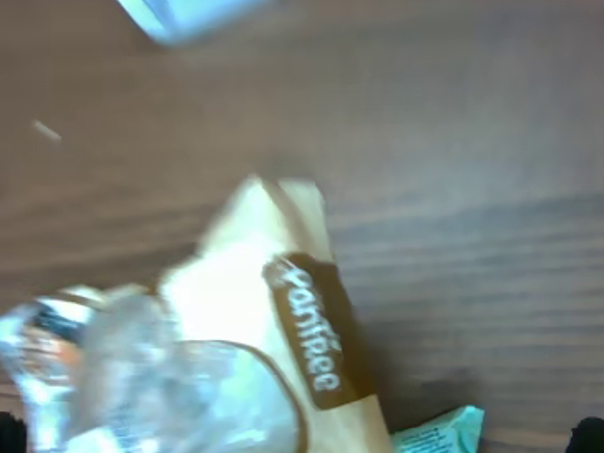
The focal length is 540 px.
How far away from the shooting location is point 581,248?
265mm

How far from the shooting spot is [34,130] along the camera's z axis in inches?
13.33

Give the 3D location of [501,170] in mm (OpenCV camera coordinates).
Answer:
(104, -29, 278)

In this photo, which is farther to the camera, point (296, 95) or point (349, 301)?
point (296, 95)

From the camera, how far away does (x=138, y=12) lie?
1.004 ft

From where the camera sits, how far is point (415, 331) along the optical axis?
0.902 feet

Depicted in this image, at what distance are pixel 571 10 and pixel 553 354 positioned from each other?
0.586ft

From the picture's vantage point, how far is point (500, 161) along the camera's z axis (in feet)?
0.915

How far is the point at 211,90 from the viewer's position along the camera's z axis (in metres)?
0.318

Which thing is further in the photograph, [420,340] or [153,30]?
[153,30]

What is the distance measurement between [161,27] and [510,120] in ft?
0.672

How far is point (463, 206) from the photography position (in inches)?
10.99

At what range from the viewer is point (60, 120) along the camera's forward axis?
33.6 centimetres

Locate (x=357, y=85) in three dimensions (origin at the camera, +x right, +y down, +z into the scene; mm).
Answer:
(31, -78, 300)

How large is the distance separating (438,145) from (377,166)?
34mm

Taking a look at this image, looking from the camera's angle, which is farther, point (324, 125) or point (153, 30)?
point (153, 30)

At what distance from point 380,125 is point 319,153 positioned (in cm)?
3.7
